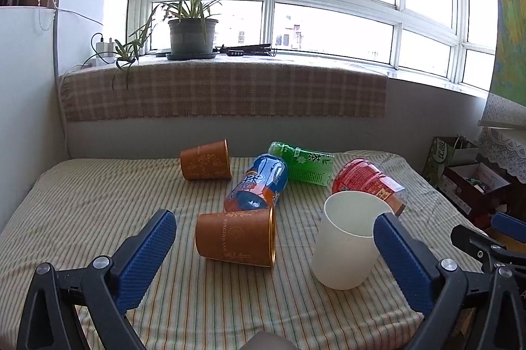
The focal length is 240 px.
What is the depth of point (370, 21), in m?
1.285
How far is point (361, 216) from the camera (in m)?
0.245
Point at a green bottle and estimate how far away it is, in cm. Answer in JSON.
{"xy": [305, 162], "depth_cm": 40.1}
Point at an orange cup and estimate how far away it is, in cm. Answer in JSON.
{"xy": [237, 237], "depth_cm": 22.8}
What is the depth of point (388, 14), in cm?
123.4
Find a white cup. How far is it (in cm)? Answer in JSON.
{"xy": [343, 241], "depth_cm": 19.2}
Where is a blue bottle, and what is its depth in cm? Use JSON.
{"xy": [257, 185], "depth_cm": 30.2}
